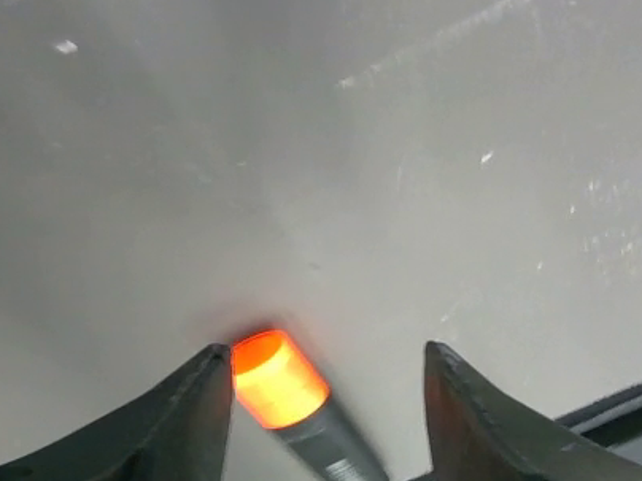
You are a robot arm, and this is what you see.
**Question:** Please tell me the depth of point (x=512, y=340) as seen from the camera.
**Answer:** Estimated at 23.7 centimetres.

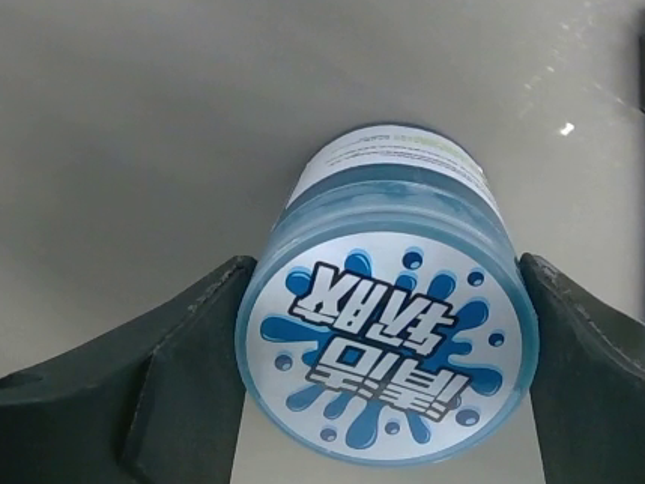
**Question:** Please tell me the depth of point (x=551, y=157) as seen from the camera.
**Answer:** Estimated at 16.9 centimetres.

